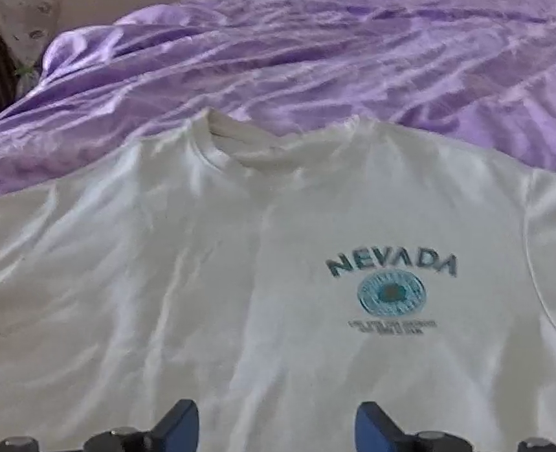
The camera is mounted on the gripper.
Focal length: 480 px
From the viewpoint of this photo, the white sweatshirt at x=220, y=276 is 35.1 cm away.
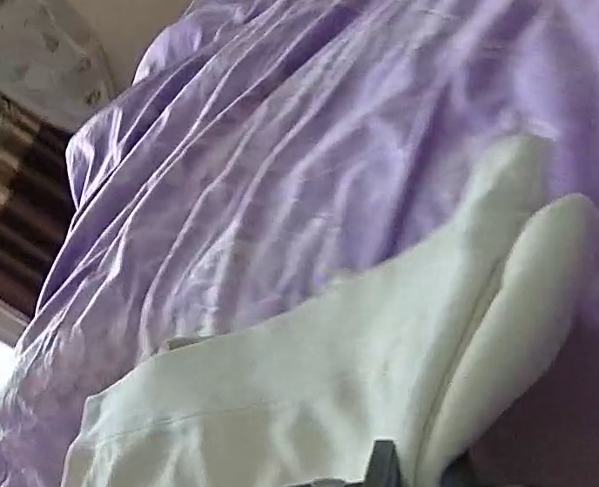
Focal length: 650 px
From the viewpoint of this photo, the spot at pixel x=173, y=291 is 52.0 cm away.
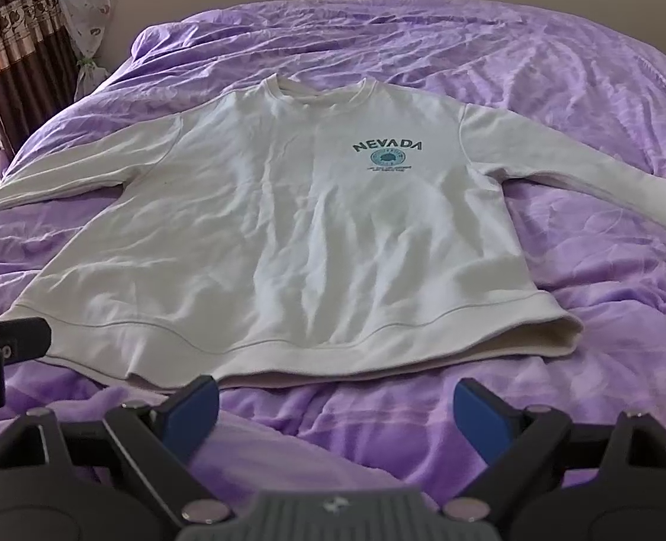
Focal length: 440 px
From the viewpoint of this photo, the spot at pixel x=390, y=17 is 106.0 cm away.
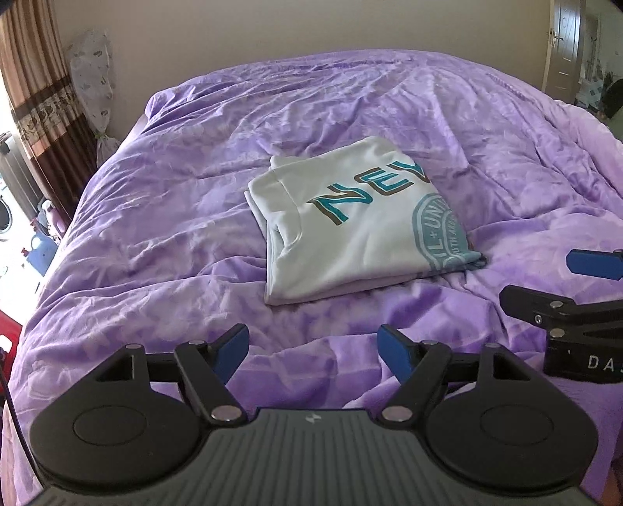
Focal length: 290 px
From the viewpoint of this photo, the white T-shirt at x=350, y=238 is 32.4 cm away.
